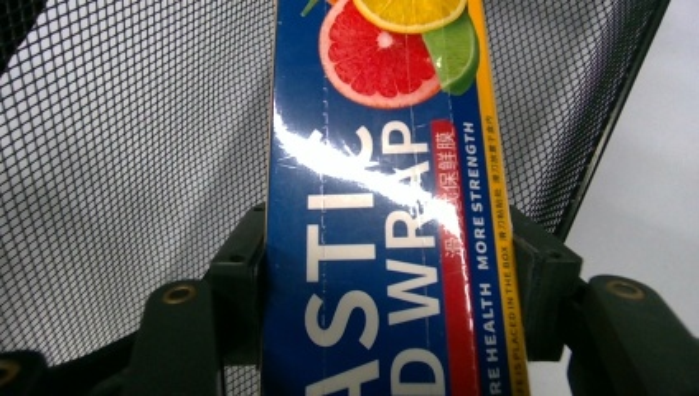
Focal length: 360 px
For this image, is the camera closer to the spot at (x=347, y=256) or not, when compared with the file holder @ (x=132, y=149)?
Yes
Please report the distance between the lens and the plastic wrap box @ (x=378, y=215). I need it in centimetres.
7.4
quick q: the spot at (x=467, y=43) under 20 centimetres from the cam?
Yes
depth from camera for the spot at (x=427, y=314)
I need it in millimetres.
70
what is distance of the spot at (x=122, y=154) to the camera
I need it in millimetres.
231
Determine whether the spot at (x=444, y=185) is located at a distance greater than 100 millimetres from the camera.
No
